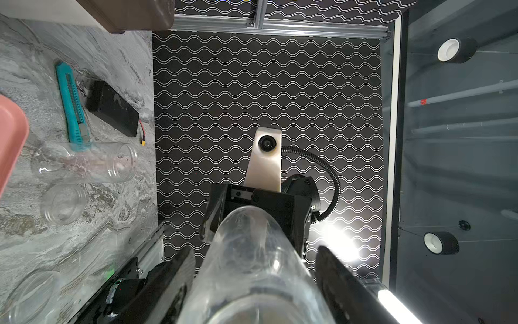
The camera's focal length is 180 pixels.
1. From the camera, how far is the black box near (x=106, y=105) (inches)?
15.3 inches
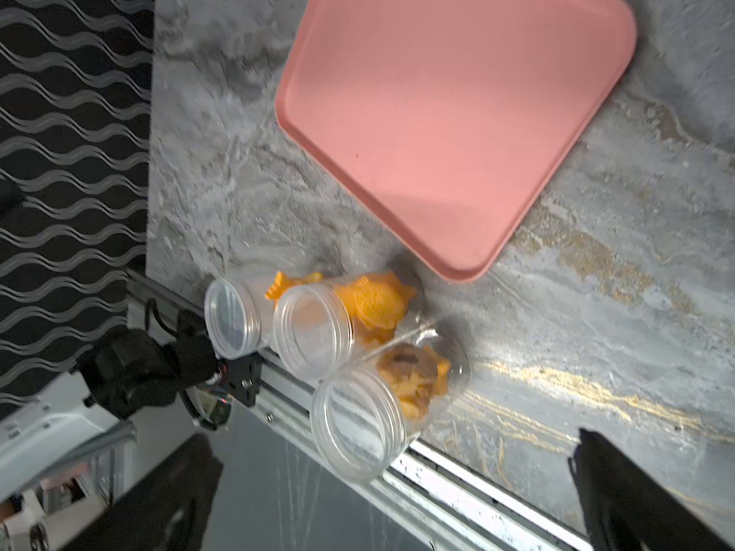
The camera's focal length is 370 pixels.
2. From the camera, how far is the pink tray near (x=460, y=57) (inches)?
12.2 inches
